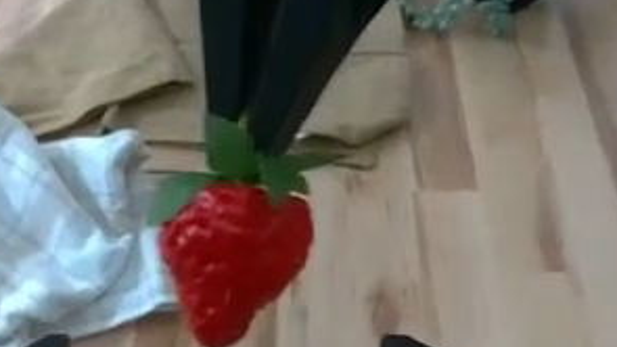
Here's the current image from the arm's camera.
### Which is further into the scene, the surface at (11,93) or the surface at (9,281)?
It's the surface at (11,93).

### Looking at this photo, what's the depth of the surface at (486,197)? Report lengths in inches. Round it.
Close to 20 inches.

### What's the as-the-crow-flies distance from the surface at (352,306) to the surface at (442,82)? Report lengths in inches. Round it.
Somewhere around 9 inches.

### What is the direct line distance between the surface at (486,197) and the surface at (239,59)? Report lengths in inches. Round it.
About 15 inches, straight-line.

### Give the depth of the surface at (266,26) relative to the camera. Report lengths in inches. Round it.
About 6 inches from the camera.

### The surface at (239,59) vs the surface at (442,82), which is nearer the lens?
The surface at (239,59) is closer.

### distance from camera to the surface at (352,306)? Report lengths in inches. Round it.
Estimated at 17 inches.

